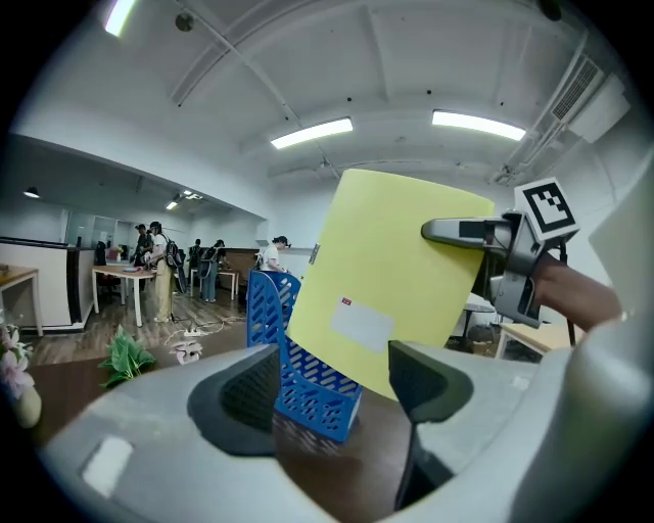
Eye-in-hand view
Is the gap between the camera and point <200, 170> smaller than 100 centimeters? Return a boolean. False
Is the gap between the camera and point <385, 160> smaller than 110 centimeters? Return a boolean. False
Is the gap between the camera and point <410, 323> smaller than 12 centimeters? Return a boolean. False
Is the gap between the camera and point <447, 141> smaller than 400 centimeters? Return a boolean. True
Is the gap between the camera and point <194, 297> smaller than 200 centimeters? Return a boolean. False
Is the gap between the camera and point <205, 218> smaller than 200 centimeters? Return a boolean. False
